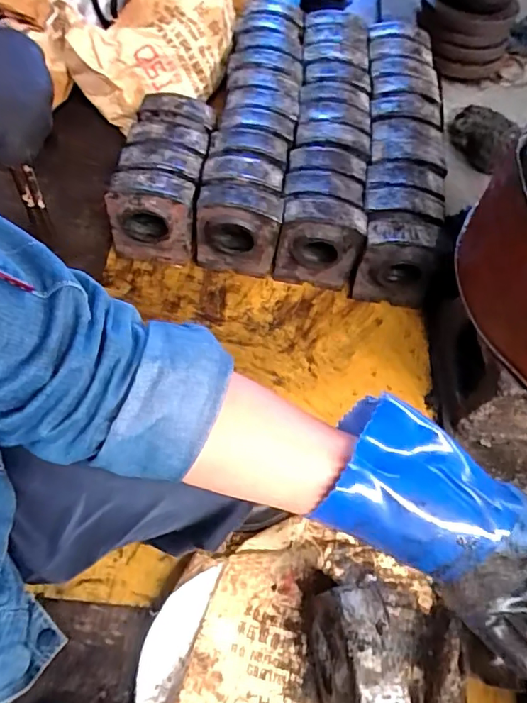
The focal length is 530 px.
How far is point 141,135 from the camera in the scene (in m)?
1.013

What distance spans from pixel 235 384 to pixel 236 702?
565 mm

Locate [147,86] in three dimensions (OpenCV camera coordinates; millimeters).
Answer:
(-255, -585, 1142)

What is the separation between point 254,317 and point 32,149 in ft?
1.590

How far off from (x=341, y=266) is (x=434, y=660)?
2.151ft

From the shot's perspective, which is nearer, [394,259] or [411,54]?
[394,259]

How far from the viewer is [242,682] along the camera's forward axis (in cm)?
72.1

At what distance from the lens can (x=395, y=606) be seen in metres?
0.792

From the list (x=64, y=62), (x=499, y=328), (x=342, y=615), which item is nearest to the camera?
(x=342, y=615)

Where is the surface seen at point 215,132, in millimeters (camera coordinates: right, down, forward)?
(-97, -439, 1042)

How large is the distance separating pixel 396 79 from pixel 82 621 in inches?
48.63

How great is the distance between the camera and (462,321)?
93.2cm

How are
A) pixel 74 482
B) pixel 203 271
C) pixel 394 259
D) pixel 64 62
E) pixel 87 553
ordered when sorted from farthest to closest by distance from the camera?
pixel 64 62 > pixel 203 271 > pixel 394 259 > pixel 87 553 > pixel 74 482

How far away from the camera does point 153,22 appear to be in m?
1.146

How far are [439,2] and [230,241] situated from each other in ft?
3.232

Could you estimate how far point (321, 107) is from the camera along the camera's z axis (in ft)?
3.716

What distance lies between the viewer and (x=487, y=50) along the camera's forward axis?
142.9cm

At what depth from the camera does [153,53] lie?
1.139 m

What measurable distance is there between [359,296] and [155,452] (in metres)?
0.787

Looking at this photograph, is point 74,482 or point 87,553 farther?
point 87,553

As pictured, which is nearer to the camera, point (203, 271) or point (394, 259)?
point (394, 259)

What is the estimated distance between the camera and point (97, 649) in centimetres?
72.0

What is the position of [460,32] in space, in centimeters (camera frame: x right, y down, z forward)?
(53.5, -86.5, 142.2)
